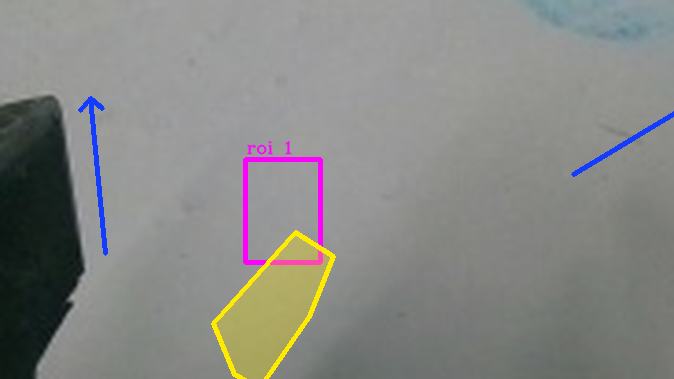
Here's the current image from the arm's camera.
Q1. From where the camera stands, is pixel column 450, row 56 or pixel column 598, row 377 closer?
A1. Pixel column 598, row 377.

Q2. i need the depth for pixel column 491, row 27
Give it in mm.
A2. 149 millimetres.

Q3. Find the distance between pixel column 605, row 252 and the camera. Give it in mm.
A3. 123 millimetres.

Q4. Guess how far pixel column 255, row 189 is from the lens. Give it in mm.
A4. 144 millimetres.

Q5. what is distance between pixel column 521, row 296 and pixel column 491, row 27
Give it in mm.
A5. 54 millimetres.

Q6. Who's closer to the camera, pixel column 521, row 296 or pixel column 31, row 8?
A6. Pixel column 521, row 296.

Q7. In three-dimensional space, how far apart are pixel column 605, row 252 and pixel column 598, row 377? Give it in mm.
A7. 20 millimetres.

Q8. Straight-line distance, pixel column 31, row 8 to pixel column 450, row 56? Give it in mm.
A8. 99 millimetres.

